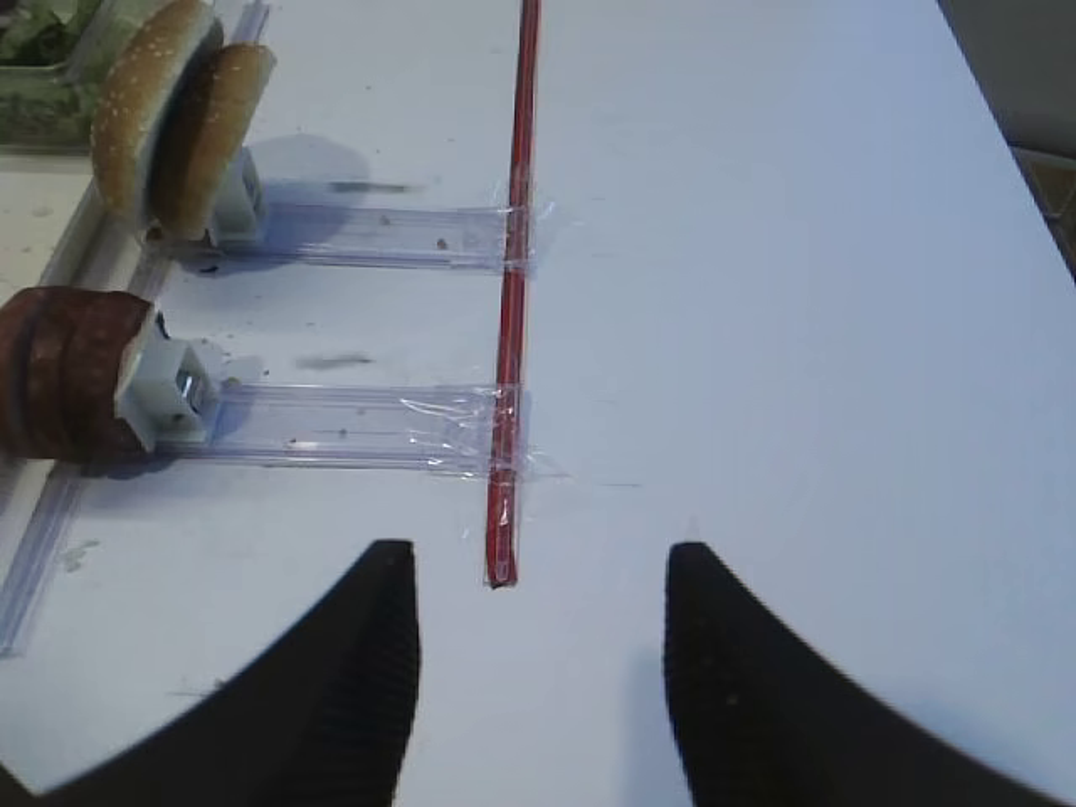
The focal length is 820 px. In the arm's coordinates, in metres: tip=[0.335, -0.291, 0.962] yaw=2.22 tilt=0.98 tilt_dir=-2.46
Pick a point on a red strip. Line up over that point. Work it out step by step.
Red strip: pixel (508, 338)
Where the gripper would land: (560, 792)
Offset right in the image ≈ -0.020 m
Offset up in the image ≈ 0.182 m
Image right, in the arm's axes = (cos(yaw), sin(yaw)) = (cos(2.22), sin(2.22)) = (-0.605, 0.797)
Image up, in the arm's axes = (-sin(yaw), cos(yaw)) = (-0.797, -0.605)
Move = offset right × image right + offset up × image up = -0.020 × (-0.605, 0.797) + 0.182 × (-0.797, -0.605) = (-0.133, -0.126) m
New position = tip + move = (0.335, -0.291) + (-0.133, -0.126) = (0.202, -0.417) m
Distance to move = √((-0.133)² + (-0.126)²) = 0.183 m
Already lined up (within 0.02 m)? 0.183 ≥ 0.02, so no
